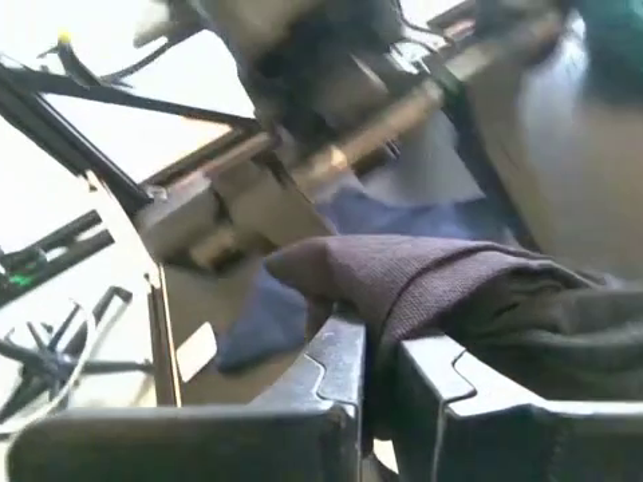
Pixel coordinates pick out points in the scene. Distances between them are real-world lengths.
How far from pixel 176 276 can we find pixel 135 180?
140 mm

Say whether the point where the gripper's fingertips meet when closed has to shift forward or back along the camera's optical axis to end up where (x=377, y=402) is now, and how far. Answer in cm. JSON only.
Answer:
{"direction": "back", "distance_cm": 2.0}

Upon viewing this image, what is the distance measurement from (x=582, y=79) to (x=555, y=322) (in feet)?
1.512

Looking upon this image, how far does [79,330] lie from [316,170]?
1.655 feet

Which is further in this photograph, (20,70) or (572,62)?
(572,62)

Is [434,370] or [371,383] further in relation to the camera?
[371,383]

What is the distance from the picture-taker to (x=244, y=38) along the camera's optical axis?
0.526 feet

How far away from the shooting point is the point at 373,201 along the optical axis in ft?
1.508

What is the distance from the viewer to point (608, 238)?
13.92 inches

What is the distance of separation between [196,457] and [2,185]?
0.703 m

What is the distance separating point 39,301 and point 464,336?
2.180 feet

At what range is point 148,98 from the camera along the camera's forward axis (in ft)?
1.582

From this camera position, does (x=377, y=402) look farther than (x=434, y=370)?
Yes

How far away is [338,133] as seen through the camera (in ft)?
0.546

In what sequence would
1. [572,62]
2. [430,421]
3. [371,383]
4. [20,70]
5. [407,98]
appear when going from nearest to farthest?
1. [430,421]
2. [371,383]
3. [407,98]
4. [20,70]
5. [572,62]

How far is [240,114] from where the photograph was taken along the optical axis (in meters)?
0.526

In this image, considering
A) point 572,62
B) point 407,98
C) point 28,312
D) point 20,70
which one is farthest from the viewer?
point 28,312

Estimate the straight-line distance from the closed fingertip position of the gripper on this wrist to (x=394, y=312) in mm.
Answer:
19

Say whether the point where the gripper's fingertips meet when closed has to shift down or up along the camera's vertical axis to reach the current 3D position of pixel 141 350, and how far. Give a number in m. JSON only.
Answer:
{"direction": "down", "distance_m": 0.103}

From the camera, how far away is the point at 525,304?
104mm

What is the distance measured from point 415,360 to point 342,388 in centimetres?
1.6

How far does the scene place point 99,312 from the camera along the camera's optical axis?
1.804 ft

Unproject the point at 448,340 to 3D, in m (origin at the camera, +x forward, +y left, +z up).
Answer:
(0.079, -0.023, -0.018)

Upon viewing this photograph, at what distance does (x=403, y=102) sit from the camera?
0.161 m

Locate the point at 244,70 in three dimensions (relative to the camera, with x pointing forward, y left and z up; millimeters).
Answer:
(166, 29, 65)

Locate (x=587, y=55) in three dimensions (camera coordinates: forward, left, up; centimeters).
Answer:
(47.2, -29.5, 20.6)

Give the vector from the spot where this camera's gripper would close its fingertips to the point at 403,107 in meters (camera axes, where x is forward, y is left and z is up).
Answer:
(0.053, -0.017, 0.068)
